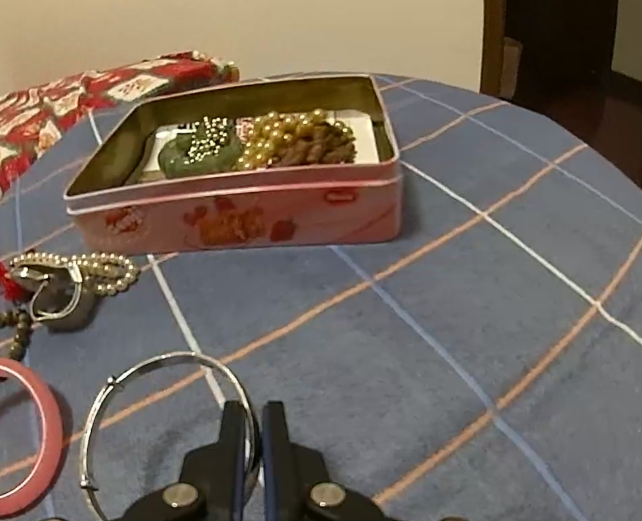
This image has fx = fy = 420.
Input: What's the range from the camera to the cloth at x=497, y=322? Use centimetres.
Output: Maybe 18.4cm.
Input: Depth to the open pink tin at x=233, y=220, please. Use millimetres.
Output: Maybe 222mm.
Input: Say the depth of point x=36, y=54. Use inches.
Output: Point x=36, y=54 sits about 60.5in away.
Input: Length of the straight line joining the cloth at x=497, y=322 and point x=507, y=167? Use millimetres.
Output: It's about 141mm.
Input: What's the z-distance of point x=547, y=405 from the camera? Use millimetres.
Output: I'd estimate 150mm.
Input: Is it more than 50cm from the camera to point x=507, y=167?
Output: No.
